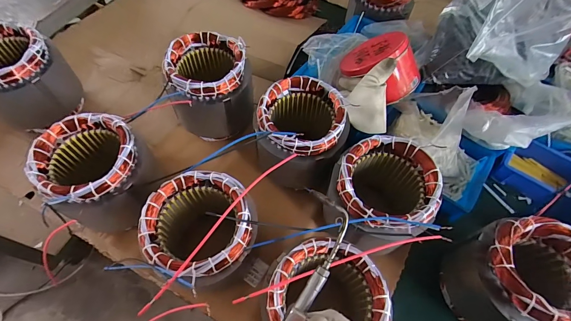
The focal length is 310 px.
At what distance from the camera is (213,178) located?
42.3 cm

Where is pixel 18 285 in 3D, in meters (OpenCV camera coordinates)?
(-1.092, 0.513, 1.258)

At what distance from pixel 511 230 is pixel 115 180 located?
531 mm

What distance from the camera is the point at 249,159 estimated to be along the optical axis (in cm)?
61.2

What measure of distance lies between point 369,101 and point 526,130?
262mm

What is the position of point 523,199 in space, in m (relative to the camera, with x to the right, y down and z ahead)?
(0.460, 0.074, 0.593)

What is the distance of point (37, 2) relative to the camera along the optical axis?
0.81 meters

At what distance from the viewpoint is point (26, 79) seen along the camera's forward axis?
534 millimetres

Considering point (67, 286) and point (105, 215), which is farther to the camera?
point (67, 286)

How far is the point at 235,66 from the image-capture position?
516 millimetres

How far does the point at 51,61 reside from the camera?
0.57 metres

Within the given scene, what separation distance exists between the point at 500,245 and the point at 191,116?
22.15 inches

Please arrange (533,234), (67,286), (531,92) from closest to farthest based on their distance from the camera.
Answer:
(533,234)
(531,92)
(67,286)

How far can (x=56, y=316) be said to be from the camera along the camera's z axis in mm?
1177

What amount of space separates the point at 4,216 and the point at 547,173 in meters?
1.67

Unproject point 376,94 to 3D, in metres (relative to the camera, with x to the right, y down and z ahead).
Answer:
(0.158, -0.114, 0.533)

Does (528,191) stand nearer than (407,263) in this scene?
No

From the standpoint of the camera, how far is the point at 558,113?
564mm

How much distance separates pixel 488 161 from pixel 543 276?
216mm

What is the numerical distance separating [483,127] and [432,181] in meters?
0.17

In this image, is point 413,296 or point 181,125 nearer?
point 413,296

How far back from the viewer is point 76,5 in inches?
31.93

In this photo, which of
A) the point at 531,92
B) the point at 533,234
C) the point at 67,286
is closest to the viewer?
the point at 533,234
